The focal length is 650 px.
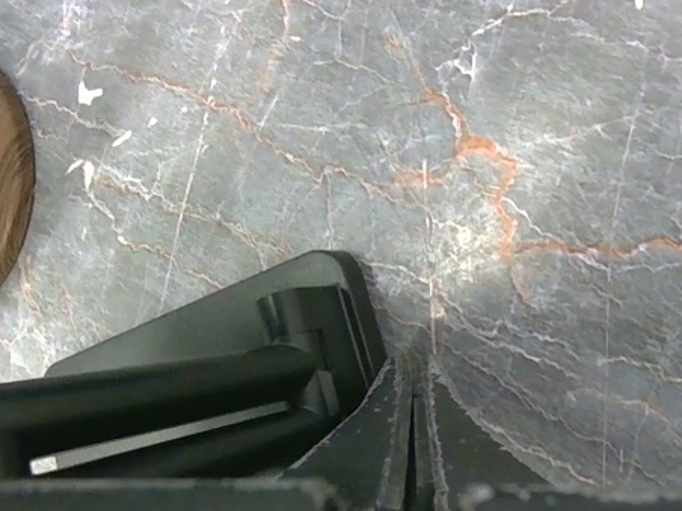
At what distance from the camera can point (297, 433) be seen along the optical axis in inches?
5.07

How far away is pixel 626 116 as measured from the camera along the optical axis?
13.2 cm

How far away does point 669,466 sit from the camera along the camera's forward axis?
0.401ft

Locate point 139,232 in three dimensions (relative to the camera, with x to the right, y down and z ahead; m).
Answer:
(-0.059, -0.006, 0.204)

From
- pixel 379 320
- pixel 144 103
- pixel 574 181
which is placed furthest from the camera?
pixel 144 103

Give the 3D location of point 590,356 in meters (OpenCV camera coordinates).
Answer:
(0.053, 0.021, 0.132)

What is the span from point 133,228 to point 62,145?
4.4 centimetres

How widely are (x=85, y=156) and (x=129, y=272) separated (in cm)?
4.2

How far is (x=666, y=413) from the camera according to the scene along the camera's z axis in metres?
0.123

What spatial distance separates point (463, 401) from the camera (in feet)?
0.480

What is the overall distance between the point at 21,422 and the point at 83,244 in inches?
5.02

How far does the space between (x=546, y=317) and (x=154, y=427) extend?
0.082 metres

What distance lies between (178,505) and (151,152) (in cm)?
18.1

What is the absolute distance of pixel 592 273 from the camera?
133mm

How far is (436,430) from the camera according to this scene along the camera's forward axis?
9.5 centimetres

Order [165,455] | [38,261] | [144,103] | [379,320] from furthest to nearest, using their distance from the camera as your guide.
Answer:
[38,261] > [144,103] > [379,320] > [165,455]

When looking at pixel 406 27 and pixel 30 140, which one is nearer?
pixel 406 27

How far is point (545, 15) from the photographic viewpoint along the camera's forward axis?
143mm

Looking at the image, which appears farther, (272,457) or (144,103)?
(144,103)

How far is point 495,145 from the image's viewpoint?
14.7 centimetres

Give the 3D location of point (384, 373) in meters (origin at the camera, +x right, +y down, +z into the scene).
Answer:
(0.009, 0.024, 0.132)

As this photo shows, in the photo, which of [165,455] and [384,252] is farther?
[384,252]

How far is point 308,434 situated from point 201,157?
9.5 centimetres
